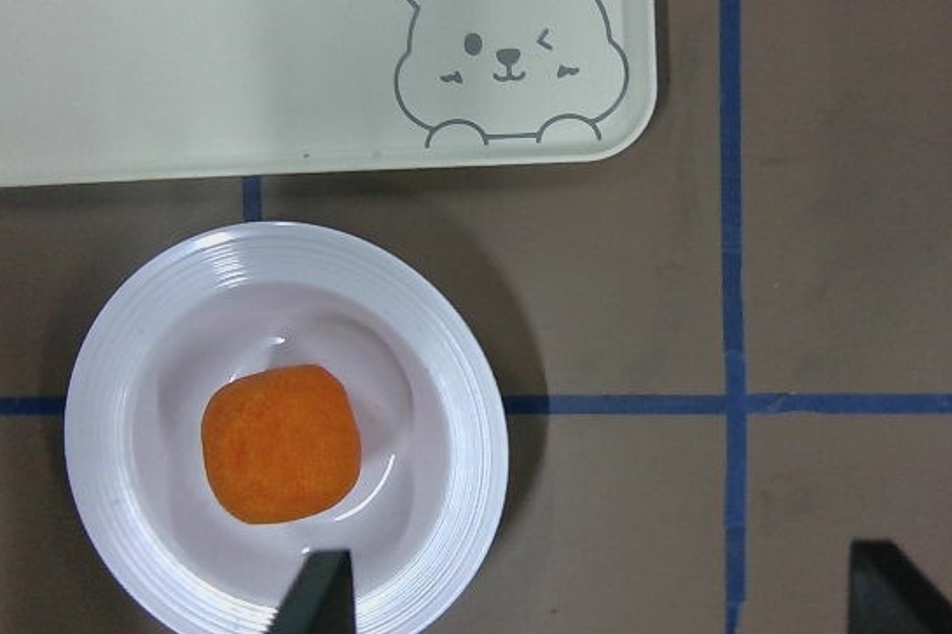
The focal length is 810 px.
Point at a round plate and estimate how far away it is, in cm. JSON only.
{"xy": [247, 297], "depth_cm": 39.6}
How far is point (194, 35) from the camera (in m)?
0.409
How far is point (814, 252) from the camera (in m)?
0.392
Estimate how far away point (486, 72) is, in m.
0.398
